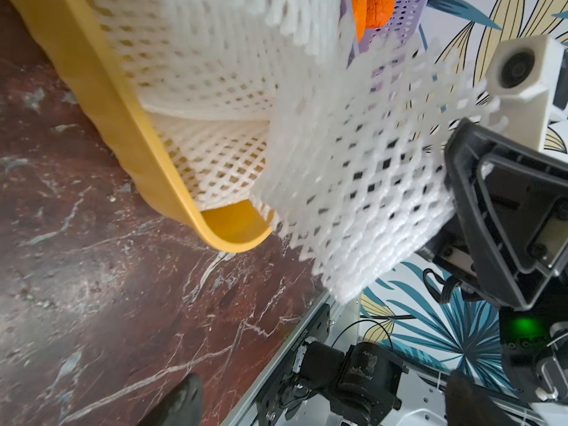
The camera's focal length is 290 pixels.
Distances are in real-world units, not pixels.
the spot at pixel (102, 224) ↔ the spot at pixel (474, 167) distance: 0.196m
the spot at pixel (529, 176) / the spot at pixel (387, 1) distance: 0.353m
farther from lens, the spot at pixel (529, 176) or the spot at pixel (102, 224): the spot at pixel (102, 224)
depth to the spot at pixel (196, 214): 0.152m
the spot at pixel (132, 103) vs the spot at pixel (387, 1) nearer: the spot at pixel (132, 103)
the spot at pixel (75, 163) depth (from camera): 0.169m
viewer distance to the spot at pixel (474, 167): 0.098m
